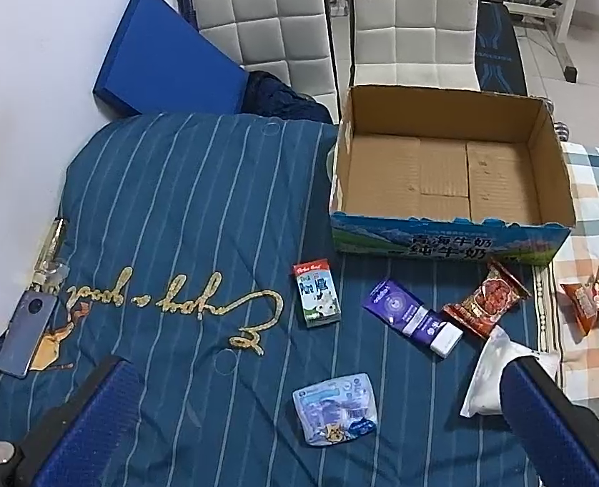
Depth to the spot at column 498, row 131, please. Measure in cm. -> Approximately 71.8 centimeters.
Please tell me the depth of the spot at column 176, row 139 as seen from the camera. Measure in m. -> Approximately 0.803 meters.
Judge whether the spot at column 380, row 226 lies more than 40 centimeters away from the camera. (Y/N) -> Y.
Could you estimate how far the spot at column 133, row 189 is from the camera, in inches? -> Approximately 29.5 inches.
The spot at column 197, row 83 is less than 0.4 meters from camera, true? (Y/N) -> N.
